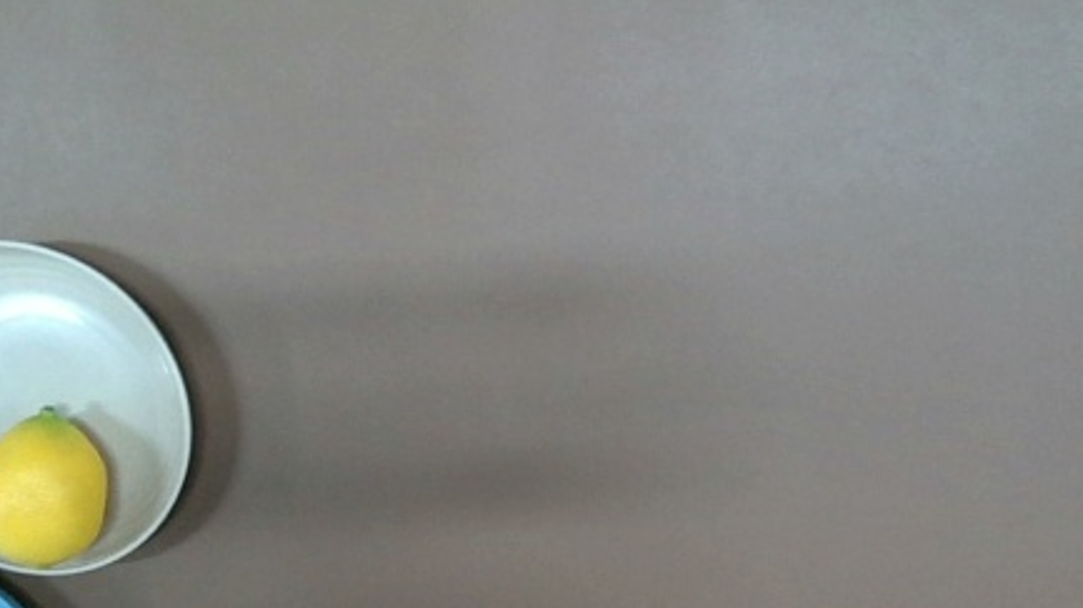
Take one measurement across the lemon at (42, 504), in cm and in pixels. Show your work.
Actual size ≈ 8.8 cm
Edge pixels: (42, 409), (42, 566)
Size in pixels = 566 - 409 = 157 px
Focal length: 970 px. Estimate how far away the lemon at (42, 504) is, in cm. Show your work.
Distance from the camera = focal length × actual size / size in pixels = 970 × 8.8 / 157 = 54.4 cm
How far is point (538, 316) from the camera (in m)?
0.549
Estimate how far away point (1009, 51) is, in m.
0.505
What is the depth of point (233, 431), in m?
0.573
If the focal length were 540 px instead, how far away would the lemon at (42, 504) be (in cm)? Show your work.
Distance from the camera = focal length × actual size / size in pixels = 540 × 8.8 / 157 = 30.3 cm
